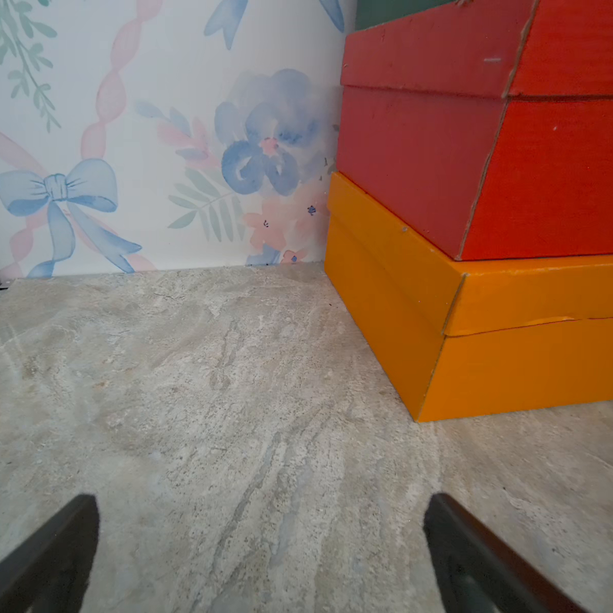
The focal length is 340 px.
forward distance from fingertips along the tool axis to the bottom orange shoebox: 12.4 cm
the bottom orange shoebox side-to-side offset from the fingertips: right 14.9 cm
